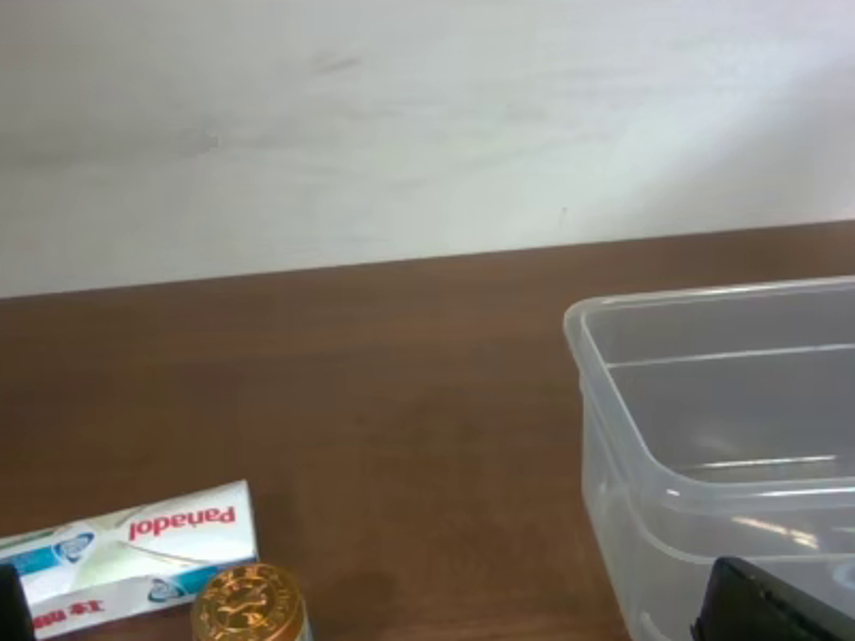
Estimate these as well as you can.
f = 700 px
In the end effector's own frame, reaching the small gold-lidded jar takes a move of 4.0 cm to the left, 11.7 cm down and 9.7 cm forward.
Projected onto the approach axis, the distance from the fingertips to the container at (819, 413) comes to 20.9 cm.
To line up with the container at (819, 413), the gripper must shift right.
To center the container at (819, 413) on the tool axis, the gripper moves 21.1 cm to the right and 9.6 cm down.
